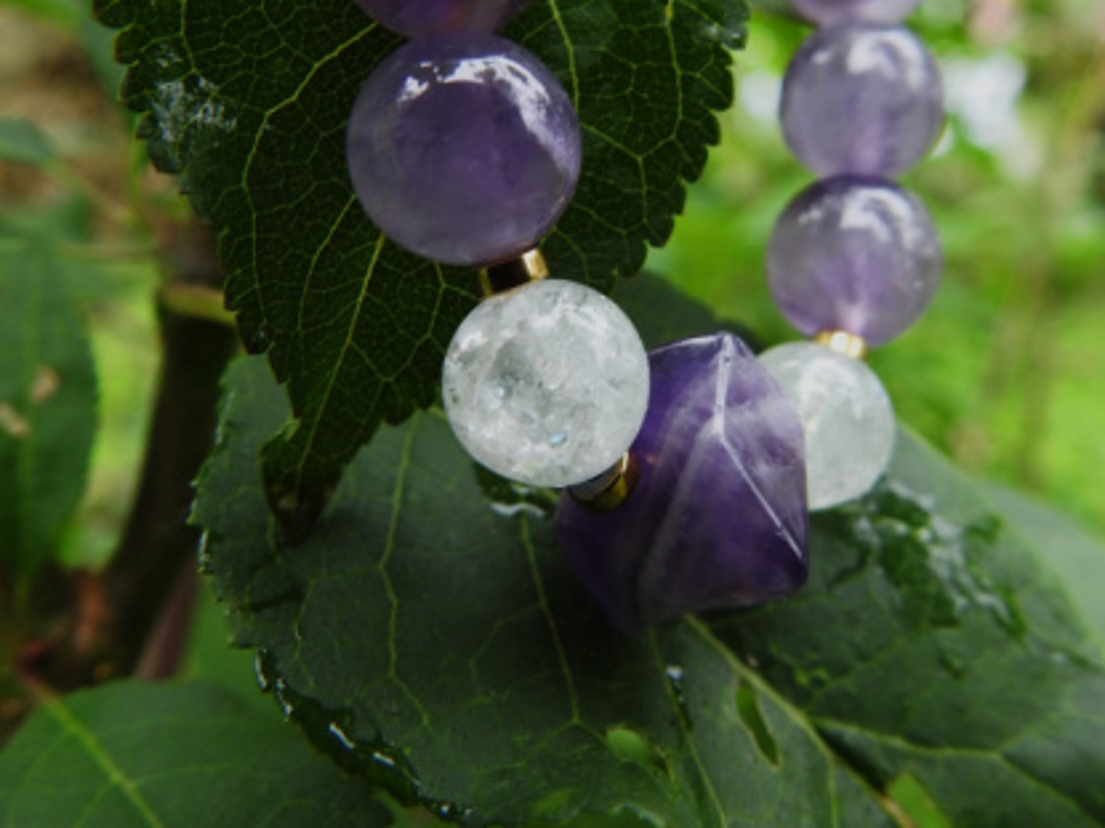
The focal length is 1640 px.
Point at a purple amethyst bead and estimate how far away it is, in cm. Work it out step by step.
Location: (698, 496)
Endpoints: (637, 629), (757, 363)
Size in pixels = sqrt((757 - 637)^2 + (629 - 363)^2) = 292 px
Physical size ≈ 1.3 cm
Distance from the camera = focal length * physical size / size in pixels = 1640 * 1.3 / 292 = 7.3 cm
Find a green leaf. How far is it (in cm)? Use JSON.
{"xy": [286, 11], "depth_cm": 6.8}
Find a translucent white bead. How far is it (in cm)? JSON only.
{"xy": [547, 384], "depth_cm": 6.8}
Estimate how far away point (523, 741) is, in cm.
6.7
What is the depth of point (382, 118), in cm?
6.6
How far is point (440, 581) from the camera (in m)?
0.07
